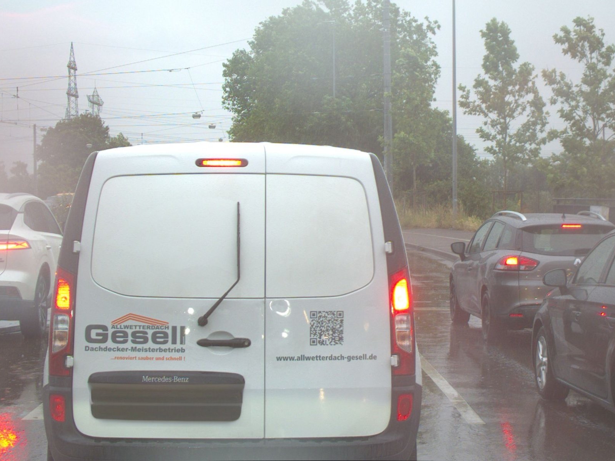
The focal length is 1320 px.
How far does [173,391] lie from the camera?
19.0ft

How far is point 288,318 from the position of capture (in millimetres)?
5777

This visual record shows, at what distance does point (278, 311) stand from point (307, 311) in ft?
0.42

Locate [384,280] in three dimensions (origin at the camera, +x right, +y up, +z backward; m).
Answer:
(0.34, -0.22, -5.84)

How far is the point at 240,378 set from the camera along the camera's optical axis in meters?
5.75

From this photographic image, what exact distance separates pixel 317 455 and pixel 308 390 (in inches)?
11.2

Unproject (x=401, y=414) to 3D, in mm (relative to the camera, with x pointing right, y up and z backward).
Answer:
(400, -779, -5605)

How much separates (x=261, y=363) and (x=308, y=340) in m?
0.23

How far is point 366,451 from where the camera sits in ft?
18.9

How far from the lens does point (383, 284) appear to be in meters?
5.83

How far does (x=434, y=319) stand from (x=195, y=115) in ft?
4.53

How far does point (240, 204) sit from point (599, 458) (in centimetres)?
323

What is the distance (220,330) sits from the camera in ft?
18.9

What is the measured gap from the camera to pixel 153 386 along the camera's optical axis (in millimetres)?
5766

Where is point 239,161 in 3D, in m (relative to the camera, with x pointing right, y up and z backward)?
(-0.30, 0.31, -5.86)

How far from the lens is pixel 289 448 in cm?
576

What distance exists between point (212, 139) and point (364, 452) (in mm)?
1515

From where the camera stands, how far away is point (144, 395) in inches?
226
